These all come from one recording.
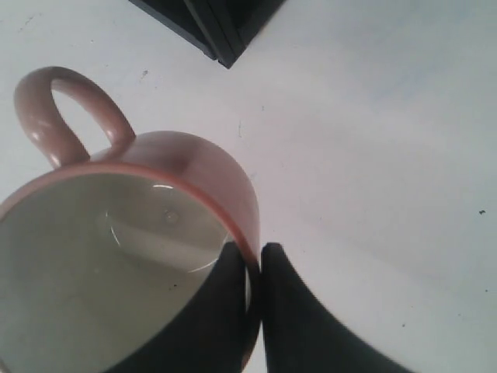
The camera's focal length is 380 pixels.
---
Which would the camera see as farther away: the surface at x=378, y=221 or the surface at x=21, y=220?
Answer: the surface at x=378, y=221
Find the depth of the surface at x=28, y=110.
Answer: Close to 0.104 m.
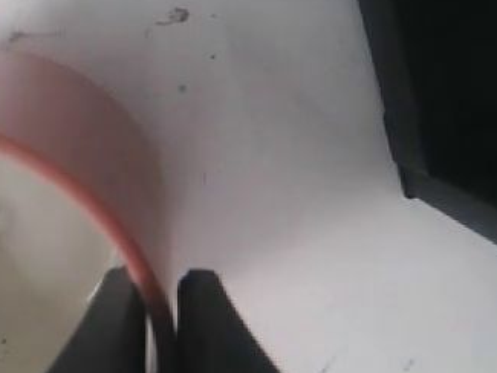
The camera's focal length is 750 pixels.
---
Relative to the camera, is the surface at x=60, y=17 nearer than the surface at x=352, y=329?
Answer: Yes
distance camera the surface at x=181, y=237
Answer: Around 0.203 m.
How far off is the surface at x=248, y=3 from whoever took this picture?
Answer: It's 0.196 m away.
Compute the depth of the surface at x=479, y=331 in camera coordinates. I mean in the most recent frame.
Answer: That's 0.221 m.
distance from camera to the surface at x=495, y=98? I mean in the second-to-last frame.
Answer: Somewhere near 0.255 m.
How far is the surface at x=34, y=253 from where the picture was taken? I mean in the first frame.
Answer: Estimated at 0.130 m.
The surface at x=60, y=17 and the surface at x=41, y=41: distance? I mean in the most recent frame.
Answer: I get 0.008 m.
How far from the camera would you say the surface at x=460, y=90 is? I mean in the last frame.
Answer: Its depth is about 0.188 m.
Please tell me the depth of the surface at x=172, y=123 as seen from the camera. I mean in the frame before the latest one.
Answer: Maybe 0.320 m.
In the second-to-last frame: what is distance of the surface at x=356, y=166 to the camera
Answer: Roughly 0.269 m from the viewpoint.
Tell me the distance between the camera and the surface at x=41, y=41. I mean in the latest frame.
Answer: 0.188 m.
